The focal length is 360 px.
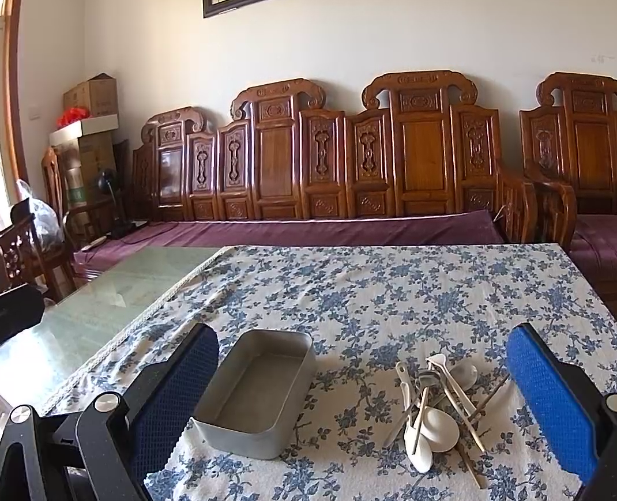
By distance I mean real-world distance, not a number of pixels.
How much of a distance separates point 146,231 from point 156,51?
1109 millimetres

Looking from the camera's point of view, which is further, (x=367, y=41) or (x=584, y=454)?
(x=367, y=41)

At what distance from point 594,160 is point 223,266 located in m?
1.56

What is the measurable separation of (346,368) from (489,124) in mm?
1300

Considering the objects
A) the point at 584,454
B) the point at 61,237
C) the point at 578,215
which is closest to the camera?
the point at 584,454

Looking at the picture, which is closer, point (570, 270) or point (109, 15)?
point (570, 270)

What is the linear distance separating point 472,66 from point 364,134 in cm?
60.3

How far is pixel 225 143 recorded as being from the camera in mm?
1814

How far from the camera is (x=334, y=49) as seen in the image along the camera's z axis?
4.947ft

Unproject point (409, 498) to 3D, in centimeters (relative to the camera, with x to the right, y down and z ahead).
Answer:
(9.5, 27.0, 30.3)

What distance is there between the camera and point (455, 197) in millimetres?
1437

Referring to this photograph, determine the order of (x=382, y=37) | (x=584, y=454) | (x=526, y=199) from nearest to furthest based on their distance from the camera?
(x=584, y=454)
(x=526, y=199)
(x=382, y=37)

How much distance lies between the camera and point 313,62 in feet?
5.13

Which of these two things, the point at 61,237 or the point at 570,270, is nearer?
the point at 570,270

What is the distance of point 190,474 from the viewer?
0.37m

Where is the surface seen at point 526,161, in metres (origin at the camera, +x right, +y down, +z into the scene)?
(0.936, -0.385, 1.298)

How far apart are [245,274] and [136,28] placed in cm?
200.1

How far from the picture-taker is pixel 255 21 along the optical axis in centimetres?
157.2

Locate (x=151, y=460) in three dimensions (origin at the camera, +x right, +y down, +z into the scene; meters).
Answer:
(-0.042, 0.054, 0.074)

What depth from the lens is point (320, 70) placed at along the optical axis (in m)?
1.56

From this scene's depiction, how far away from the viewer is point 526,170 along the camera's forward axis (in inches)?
49.74

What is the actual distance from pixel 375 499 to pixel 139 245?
1.63m

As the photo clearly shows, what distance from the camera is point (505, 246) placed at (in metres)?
0.83
